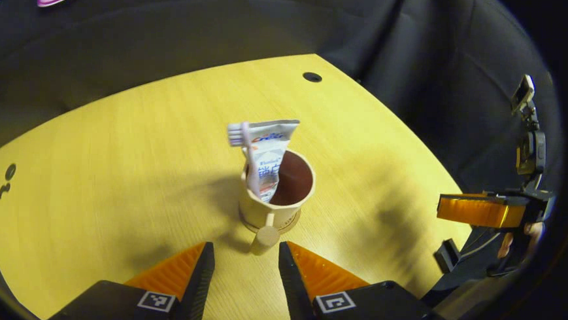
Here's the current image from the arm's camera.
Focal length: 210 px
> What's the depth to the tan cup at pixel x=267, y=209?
I'd estimate 0.190 m.
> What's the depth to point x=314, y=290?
I'd estimate 0.084 m.
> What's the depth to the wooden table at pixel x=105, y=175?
I'd estimate 0.256 m.
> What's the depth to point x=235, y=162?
I'd estimate 0.337 m.
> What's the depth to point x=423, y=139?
I'd estimate 0.789 m.
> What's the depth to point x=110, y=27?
I'd estimate 0.191 m.
